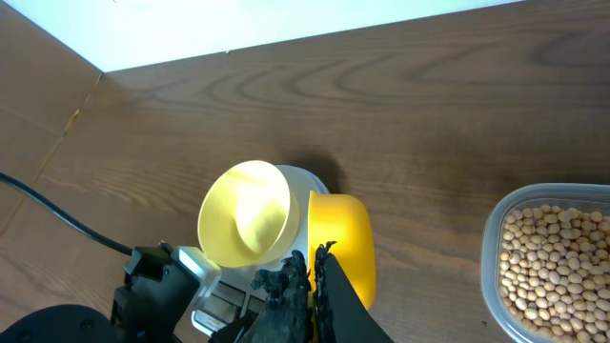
Report the depth value at point (329, 138). I need it in cm.

~42.5 centimeters

nearer the camera? point (415, 226) or point (364, 46)

point (415, 226)

What is the depth value of point (47, 53) in cm?

~80.4 centimeters

What distance is point (545, 125) from the camera at in cm?

~31.0 centimeters

I want to know how far point (329, 148) is from the camera. I need it in cm.

~41.8 centimeters

distance point (329, 148) and point (415, 226)
I need it in cm.

~15.3 centimeters

